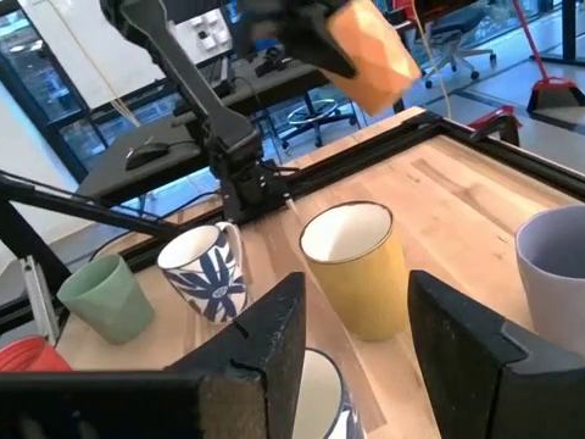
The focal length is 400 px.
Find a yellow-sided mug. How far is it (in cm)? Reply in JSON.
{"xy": [347, 262], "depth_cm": 33.6}
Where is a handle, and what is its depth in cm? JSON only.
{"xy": [229, 227], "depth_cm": 52.6}
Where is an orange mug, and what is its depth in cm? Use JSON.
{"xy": [28, 355], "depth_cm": 42.0}
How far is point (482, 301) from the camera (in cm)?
40.2
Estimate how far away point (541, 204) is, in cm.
49.2
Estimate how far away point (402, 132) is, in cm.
78.1
